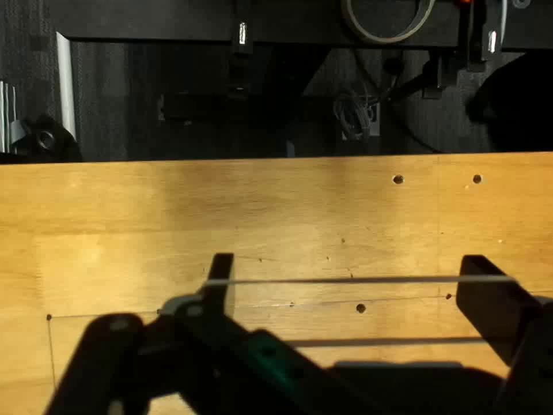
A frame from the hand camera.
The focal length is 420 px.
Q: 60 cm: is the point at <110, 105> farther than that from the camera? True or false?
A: True
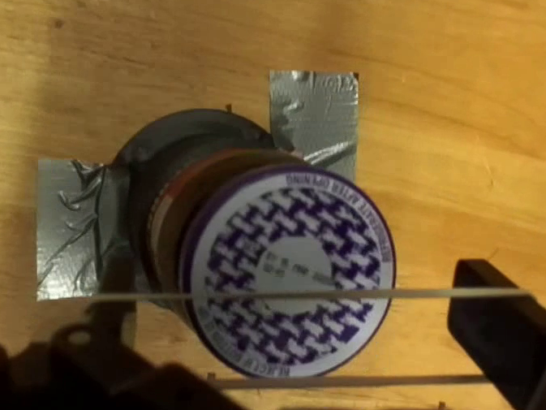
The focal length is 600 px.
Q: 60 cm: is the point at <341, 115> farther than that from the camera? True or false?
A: False
